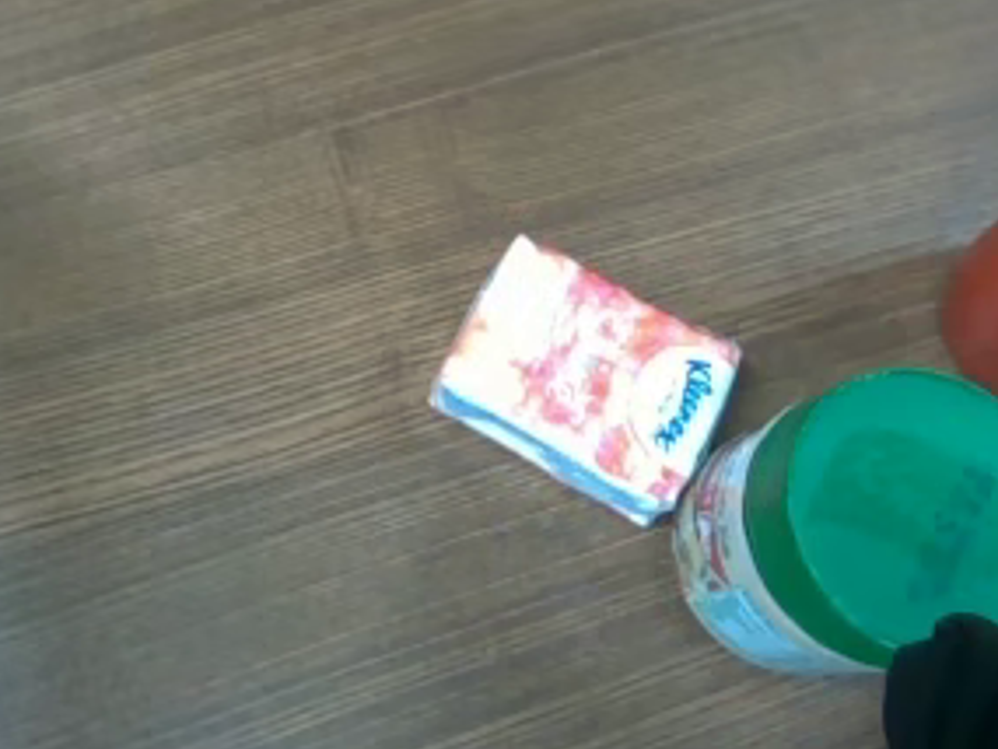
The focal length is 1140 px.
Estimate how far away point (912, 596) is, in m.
0.243
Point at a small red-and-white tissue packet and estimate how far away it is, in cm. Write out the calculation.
Location: (579, 376)
Endpoints: (465, 320), (705, 443)
Size in the image = sqrt((705 - 465)^2 + (443 - 320)^2) = 270 px
Actual size ≈ 7.4 cm
Distance from the camera = focal length * actual size / size in the image = 1140 * 7.4 / 270 = 31.2 cm
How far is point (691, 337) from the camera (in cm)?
32.2
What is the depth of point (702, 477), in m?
0.315
